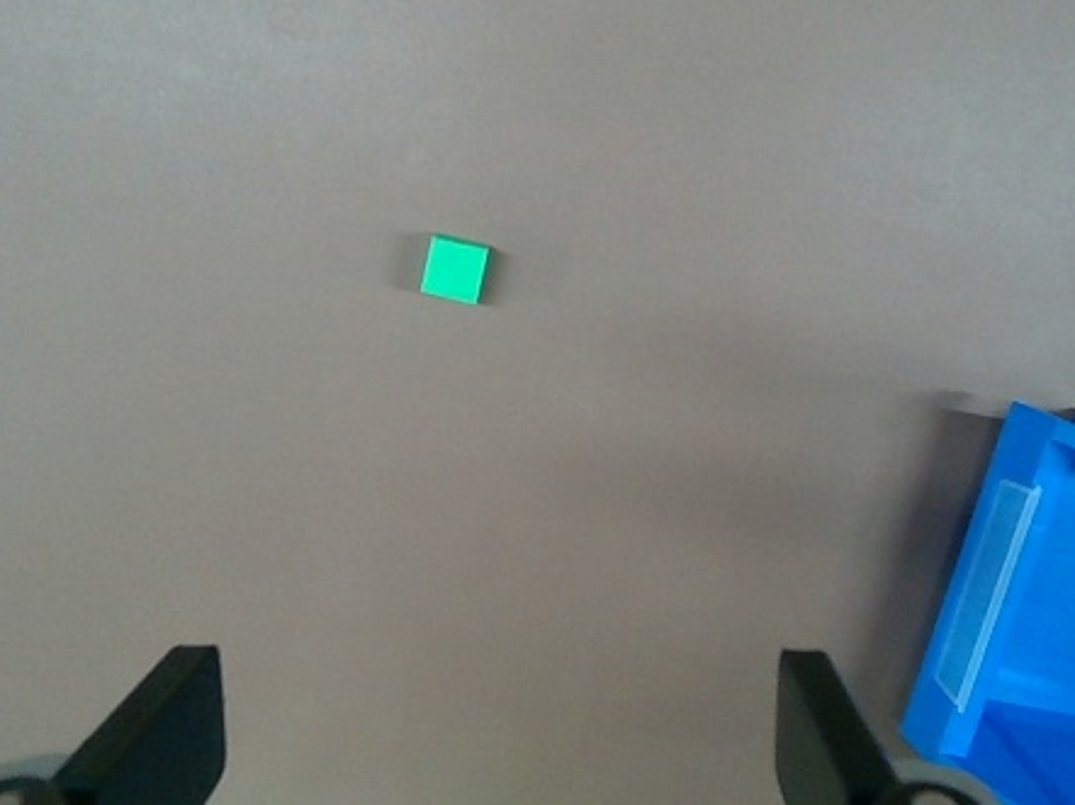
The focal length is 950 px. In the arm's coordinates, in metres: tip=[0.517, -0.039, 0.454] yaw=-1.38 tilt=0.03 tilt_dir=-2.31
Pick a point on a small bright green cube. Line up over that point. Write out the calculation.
Small bright green cube: pixel (453, 263)
Going straight down, the gripper lands at: (533, 370)
Gap right in the image ~ -0.046 m
Gap up in the image ~ 0.071 m
Image right, in the arm's axes = (cos(yaw), sin(yaw)) = (cos(-1.38), sin(-1.38)) = (0.190, -0.982)
Image up, in the arm's axes = (-sin(yaw), cos(yaw)) = (0.982, 0.190)
Move = gap right * image right + gap up * image up = -0.046 * (0.190, -0.982) + 0.071 * (0.982, 0.190) = (0.061, 0.059) m
New position = tip + move = (0.517, -0.039) + (0.061, 0.059) = (0.578, 0.020) m
Length of the move = sqrt(0.061**2 + 0.059**2) = 0.085 m
Lined up before moving (within 0.02 m)? 0.085 >= 0.02, so no
